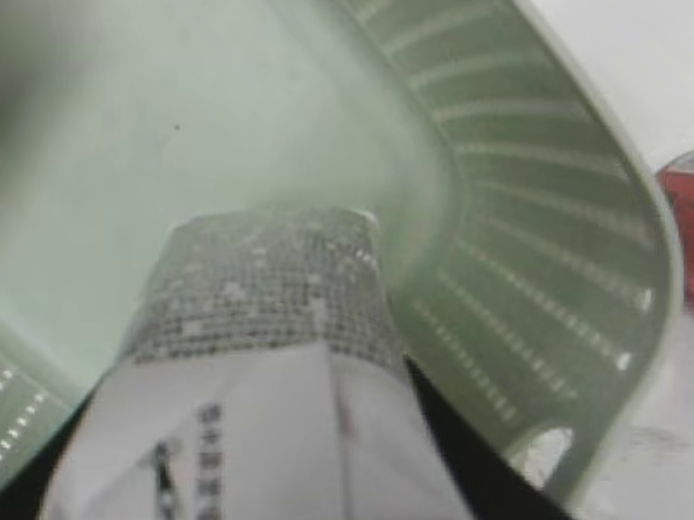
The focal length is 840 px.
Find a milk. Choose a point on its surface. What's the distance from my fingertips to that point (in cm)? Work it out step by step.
Where the fingertips would meet: at (264, 433), depth ≈ 12.1 cm
Milk: at (269, 443), depth ≈ 7.3 cm
Forward = object depth - fingertip depth = 7.3 - 12.1 = -4.8 cm
Right of the fingertips ≈ 0.1 cm
Down from the fingertips ≈ -0.9 cm
Distance = √(forward² + right² + down²) = √((-4.8)² + 0.1² + (-0.9)²) = 4.9 cm
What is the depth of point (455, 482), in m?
0.087
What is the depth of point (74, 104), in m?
0.276
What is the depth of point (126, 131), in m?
0.277
